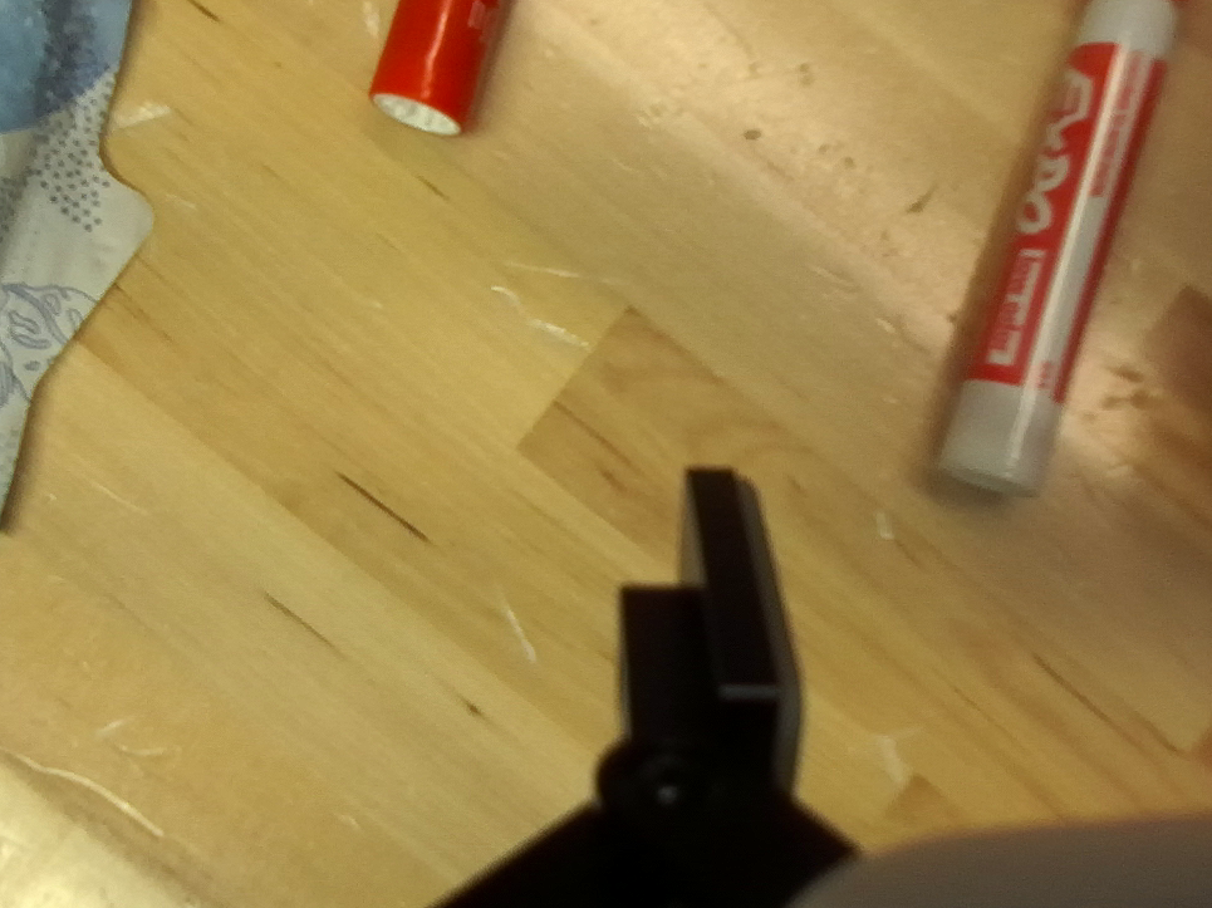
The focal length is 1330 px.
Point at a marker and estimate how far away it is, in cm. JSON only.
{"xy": [1014, 394], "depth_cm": 23.4}
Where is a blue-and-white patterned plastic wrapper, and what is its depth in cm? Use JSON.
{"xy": [16, 234], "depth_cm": 24.0}
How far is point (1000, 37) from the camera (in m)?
0.252
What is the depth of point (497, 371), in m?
0.250
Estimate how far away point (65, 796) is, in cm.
24.7
